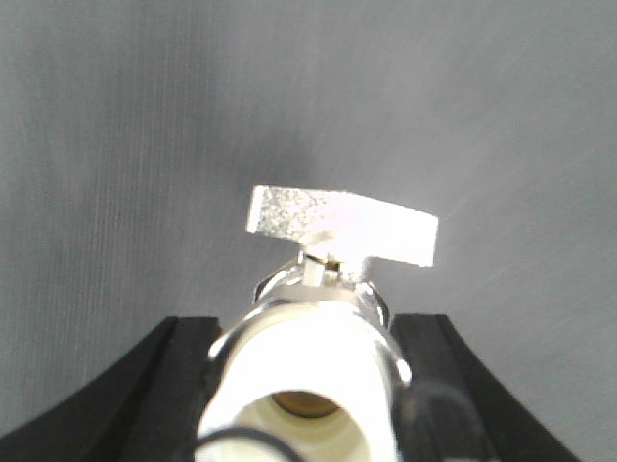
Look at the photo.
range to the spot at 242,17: 22.9 cm
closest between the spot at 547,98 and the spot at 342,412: The spot at 342,412
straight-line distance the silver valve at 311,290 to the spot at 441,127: 15.5 cm
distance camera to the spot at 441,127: 23.6 cm
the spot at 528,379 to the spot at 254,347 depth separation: 13.4 cm
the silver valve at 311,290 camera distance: 11.0 cm
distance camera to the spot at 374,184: 23.6 cm
